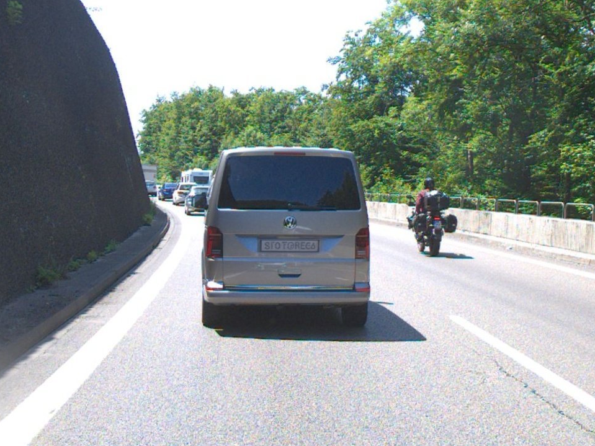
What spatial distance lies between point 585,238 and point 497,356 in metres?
15.5

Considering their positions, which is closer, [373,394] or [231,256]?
[373,394]

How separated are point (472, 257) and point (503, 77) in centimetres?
2643

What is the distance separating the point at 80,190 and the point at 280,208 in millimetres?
9602

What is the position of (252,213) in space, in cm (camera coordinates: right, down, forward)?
(-46, -9, 1029)

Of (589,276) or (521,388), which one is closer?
(521,388)

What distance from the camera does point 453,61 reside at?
48575 millimetres

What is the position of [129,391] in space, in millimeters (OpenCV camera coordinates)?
(-1255, 1207, 7568)

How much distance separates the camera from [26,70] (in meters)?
16.6

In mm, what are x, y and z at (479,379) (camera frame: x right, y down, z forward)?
(1497, 1231, 8301)

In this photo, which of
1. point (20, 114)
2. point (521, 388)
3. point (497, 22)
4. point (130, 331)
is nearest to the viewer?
point (521, 388)

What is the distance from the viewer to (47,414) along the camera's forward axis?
22.5 ft

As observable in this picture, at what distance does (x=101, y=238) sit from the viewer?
20.3 metres

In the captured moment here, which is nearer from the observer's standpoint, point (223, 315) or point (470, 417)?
point (470, 417)

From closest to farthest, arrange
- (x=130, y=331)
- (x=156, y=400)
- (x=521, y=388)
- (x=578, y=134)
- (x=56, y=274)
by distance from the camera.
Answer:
(x=156, y=400) → (x=521, y=388) → (x=130, y=331) → (x=56, y=274) → (x=578, y=134)

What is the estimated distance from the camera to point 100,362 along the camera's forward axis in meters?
8.87

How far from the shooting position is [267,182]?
33.8 ft

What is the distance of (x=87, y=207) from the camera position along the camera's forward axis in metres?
19.4

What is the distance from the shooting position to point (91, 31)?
31153mm

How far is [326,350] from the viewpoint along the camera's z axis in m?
9.68

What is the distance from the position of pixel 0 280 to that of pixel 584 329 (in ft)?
22.1

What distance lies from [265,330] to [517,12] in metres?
32.6

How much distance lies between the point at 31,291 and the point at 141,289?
2360 mm
